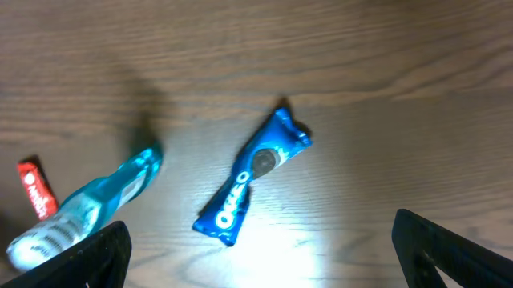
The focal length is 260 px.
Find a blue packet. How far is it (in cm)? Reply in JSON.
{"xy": [280, 140], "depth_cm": 30.0}
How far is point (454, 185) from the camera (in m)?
0.330
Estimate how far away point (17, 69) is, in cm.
32.9
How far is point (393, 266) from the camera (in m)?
0.362
